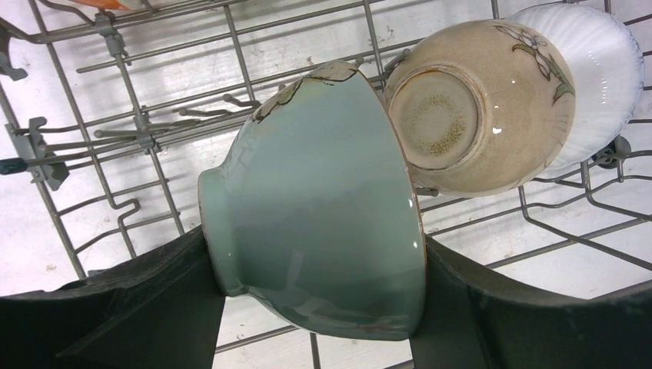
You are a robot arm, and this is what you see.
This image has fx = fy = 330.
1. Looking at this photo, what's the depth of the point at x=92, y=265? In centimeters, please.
~31.5 cm
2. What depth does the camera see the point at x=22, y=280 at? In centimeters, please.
~30.9 cm
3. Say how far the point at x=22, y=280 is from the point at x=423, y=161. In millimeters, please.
~375 mm
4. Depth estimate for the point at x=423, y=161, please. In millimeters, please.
~197 mm
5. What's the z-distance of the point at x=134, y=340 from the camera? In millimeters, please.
~71 mm
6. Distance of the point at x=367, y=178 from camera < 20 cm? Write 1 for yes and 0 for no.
1
